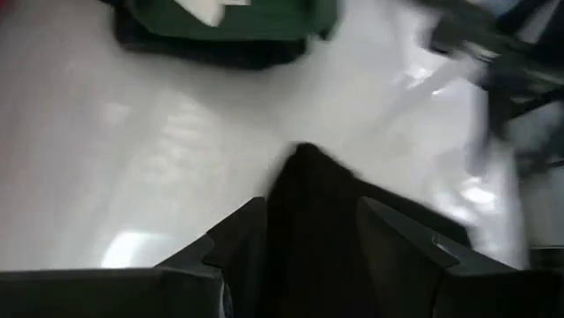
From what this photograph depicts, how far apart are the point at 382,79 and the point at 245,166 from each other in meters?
0.241

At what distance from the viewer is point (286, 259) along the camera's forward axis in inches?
10.89

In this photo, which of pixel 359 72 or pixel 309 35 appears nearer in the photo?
pixel 309 35

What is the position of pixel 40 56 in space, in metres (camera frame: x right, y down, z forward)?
(-0.234, -0.099, 0.279)

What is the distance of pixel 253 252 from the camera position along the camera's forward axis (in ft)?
0.273

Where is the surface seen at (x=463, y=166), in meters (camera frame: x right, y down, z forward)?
(0.255, 0.010, 0.398)

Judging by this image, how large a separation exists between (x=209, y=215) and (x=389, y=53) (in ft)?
1.158

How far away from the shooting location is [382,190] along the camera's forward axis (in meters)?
0.338

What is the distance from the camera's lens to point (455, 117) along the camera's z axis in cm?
42.9

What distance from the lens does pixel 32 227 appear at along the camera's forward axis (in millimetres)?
229

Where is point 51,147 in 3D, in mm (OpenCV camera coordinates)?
(-203, -10, 253)

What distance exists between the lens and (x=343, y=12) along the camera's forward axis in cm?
43.4

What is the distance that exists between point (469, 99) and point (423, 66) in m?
0.093

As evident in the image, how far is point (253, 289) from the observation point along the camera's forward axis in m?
0.085

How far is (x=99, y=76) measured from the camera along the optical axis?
0.289m

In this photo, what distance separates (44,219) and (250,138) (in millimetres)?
193

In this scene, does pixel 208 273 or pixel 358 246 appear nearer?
pixel 208 273

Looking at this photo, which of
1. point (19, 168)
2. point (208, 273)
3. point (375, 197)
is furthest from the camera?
point (375, 197)

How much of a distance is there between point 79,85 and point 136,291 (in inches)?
12.41

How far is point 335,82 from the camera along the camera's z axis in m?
0.380

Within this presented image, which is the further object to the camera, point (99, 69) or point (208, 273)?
point (99, 69)

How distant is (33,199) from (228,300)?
26.0cm

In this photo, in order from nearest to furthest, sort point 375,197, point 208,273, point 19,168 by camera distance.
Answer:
1. point 208,273
2. point 19,168
3. point 375,197
